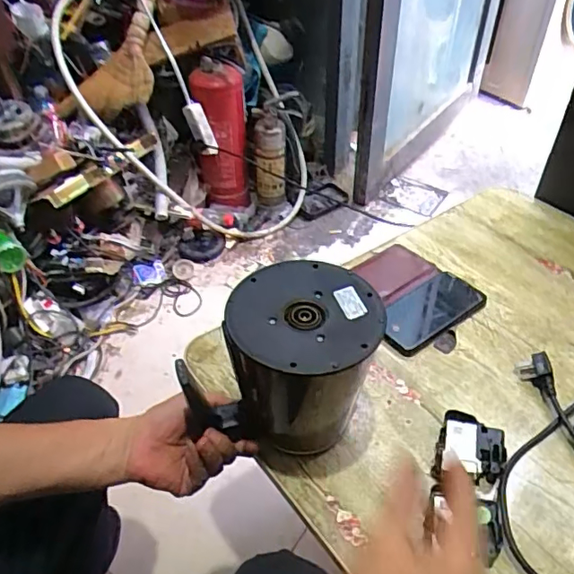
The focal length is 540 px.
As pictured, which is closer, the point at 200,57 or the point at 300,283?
the point at 300,283

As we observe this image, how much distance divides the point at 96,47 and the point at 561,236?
1318mm

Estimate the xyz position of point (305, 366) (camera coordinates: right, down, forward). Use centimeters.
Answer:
(1.5, 6.7, 44.9)

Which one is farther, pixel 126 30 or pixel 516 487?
pixel 126 30

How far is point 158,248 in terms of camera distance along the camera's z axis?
5.236 feet

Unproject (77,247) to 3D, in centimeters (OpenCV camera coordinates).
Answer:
(-54.5, -10.4, 140.2)

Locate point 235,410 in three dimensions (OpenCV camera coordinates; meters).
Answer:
(-0.055, 0.131, 0.567)

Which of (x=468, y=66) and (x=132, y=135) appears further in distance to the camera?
(x=468, y=66)

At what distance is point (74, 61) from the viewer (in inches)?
60.28

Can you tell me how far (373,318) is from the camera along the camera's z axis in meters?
0.490

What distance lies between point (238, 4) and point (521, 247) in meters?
1.205

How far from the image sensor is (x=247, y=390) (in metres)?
0.553

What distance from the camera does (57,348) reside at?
1.299 metres

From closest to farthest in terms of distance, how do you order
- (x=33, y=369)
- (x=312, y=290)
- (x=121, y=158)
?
(x=312, y=290), (x=33, y=369), (x=121, y=158)

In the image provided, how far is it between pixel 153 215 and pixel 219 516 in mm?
854

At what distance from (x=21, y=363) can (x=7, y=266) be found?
22.8cm

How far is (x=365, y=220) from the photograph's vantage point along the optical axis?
1.615 meters

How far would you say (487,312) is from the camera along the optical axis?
73.1cm

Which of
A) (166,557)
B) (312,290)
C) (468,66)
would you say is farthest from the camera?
(468,66)

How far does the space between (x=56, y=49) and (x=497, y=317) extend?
1278 mm

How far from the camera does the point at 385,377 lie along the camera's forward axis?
652mm

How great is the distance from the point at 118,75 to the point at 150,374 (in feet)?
2.667

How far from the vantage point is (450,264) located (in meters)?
0.816
